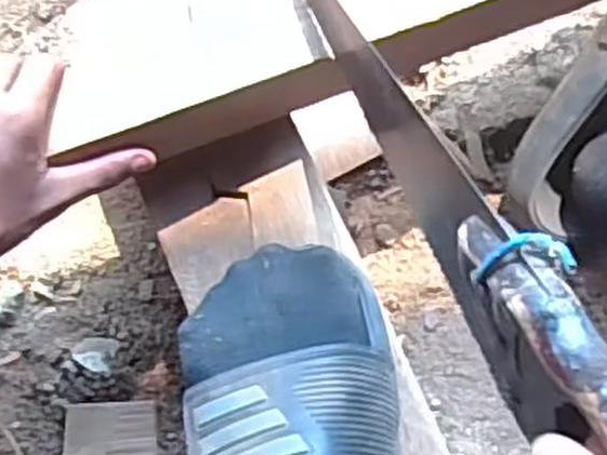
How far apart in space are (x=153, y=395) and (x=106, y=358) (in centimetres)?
3.9

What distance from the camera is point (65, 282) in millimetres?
580

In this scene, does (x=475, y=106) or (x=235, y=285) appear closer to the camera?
(x=235, y=285)

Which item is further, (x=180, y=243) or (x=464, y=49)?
(x=464, y=49)

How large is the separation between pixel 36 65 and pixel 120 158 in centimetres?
6.5

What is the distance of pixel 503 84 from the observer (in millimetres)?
574

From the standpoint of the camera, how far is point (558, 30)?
22.56 inches

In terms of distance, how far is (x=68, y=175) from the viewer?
17.01 inches

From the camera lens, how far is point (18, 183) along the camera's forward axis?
0.410m

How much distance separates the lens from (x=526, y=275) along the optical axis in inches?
11.29

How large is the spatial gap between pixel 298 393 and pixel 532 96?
272mm

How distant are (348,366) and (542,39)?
0.916ft

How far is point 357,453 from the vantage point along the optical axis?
41.2 cm

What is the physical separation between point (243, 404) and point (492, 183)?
241 mm

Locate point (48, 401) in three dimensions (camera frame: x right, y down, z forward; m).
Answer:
(-0.172, 0.117, 0.572)

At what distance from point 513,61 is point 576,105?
0.079 m

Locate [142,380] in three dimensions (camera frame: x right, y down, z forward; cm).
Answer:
(-10.8, 10.2, 57.1)

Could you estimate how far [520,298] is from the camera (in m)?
0.283

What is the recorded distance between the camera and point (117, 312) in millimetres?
581

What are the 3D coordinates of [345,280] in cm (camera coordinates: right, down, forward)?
(2.1, 2.7, 45.1)
